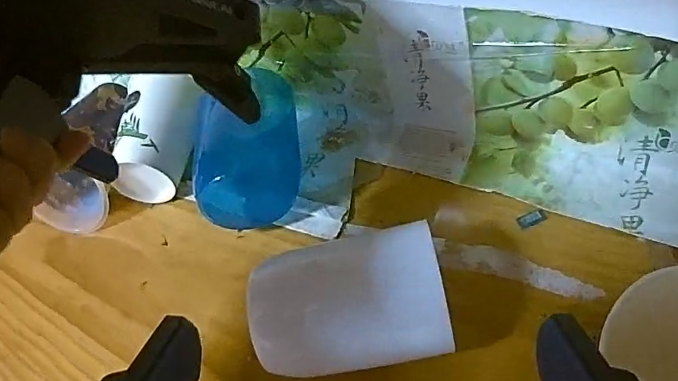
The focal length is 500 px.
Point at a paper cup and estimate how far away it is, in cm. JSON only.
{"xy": [154, 136], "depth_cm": 31.6}
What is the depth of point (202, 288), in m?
0.289
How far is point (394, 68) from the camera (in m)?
0.311
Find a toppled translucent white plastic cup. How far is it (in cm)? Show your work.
Pixel: (360, 302)
Opposite edges: (332, 241), (359, 369)
Size in the image = √((359 - 332)² + (369 - 241)²) = 131 px
Actual size ≈ 6.0 cm
Distance = focal length × actual size / size in the image = 500 × 6.0 / 131 = 22.9 cm
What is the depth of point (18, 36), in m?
0.127
